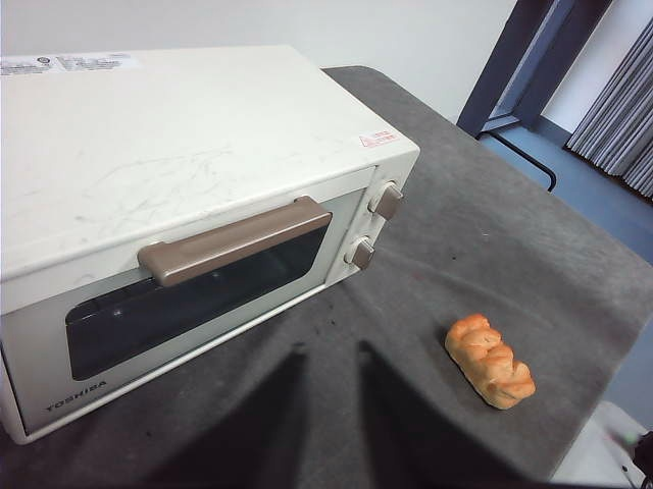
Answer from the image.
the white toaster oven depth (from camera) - 27.8 centimeters
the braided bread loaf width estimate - 5.7 centimeters
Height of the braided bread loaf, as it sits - 4.6 centimeters
